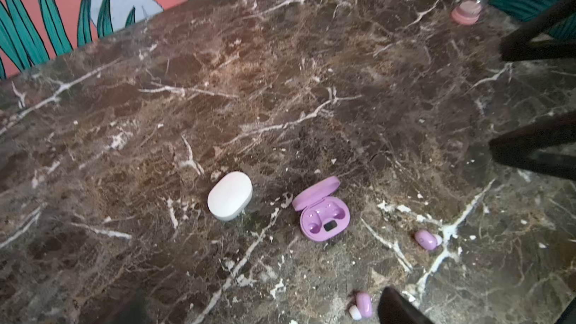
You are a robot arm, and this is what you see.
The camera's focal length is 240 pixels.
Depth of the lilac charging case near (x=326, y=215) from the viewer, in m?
0.277 m
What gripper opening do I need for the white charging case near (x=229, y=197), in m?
0.059 m
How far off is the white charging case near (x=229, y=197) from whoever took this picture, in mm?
284 mm
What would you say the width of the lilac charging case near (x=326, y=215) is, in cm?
5.6 cm
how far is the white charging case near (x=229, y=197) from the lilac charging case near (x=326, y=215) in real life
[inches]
4.5 in
